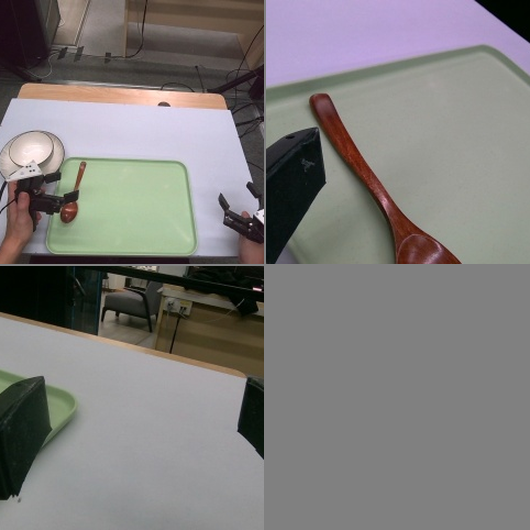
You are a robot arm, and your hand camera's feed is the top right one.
**Question:** Let me know the depth of the handle located at column 349, row 149. In m, please. Return JSON.
**Answer:** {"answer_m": 0.165}

**Question:** Need to know if the spot at column 489, row 188 is further from the camera than the spot at column 527, row 95. Return JSON.
**Answer:** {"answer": false}

**Question:** How far apart are the spot at column 490, row 189 and the handle located at column 349, row 149 in real space, point to point? In m, please. Return JSON.
**Answer:** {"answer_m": 0.120}

**Question:** please estimate depth for the spot at column 375, row 227
In m, please. Return JSON.
**Answer:** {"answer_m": 0.144}

**Question:** Based on this photo, what's the distance between the spot at column 489, row 188 and the spot at column 357, row 76? In m, please. Return JSON.
**Answer:** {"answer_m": 0.150}

**Question:** Depth comparison between the spot at column 376, row 150 and the spot at column 357, row 76: which is farther? Return JSON.
**Answer:** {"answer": "spot at column 357, row 76"}

**Question:** I'd like the distance from the camera to the spot at column 339, row 57. In m, please. Return JSON.
**Answer:** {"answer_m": 0.238}

**Question:** Give an estimate of the distance between the spot at column 527, row 95 and the spot at column 375, row 227. In m, please. Return JSON.
**Answer:** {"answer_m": 0.299}

